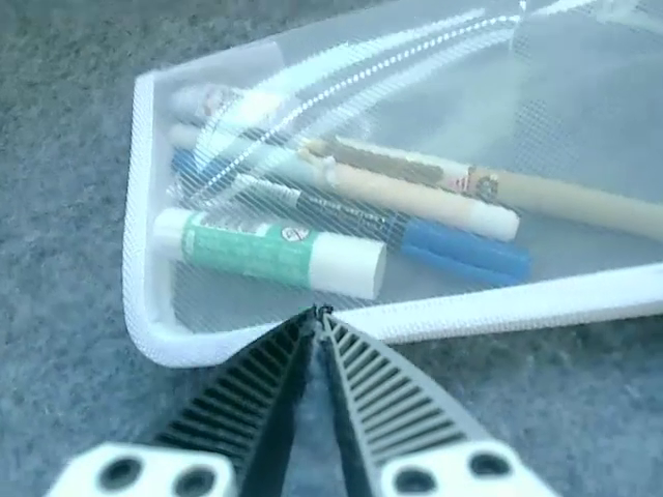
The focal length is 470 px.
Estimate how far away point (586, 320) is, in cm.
13.7
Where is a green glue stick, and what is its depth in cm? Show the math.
Pixel: (297, 256)
Edges: (154, 228), (383, 272)
Size in the image = √((383 − 154)² + (272 − 228)²) = 233 px
True size ≈ 8.7 cm
Distance from the camera = focal length × true size ÷ size in the image = 470 × 8.7 ÷ 233 = 17.5 cm
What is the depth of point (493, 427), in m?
0.14
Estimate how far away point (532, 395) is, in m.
0.14
